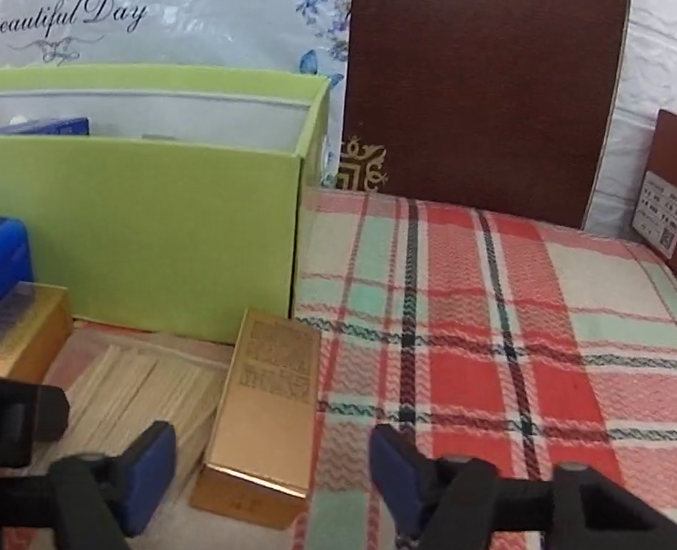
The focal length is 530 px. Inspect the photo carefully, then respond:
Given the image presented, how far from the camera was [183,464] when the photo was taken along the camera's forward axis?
0.533 ft

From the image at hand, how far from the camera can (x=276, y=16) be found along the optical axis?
0.357 metres

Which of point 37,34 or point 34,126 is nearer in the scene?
point 34,126

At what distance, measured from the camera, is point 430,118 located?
0.386 metres

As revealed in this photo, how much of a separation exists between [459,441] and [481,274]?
12.9cm

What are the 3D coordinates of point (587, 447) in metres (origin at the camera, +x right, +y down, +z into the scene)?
(0.105, 0.069, 0.195)

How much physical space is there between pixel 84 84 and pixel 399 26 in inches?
8.85

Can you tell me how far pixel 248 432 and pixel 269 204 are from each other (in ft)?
0.269

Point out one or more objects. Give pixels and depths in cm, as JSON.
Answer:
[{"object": "checked tabletop", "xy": [520, 341], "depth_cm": 25.4}]

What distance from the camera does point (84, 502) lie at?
70 millimetres

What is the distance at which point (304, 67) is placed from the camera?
37.4 cm

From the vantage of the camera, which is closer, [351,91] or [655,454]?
[655,454]

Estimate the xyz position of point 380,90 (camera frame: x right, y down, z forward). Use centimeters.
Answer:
(3.3, -13.7, 38.0)

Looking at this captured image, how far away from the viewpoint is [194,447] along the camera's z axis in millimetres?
170

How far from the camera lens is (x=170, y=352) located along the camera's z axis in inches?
8.33

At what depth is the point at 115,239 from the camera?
200mm

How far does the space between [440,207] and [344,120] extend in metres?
0.097

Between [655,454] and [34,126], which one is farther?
[34,126]
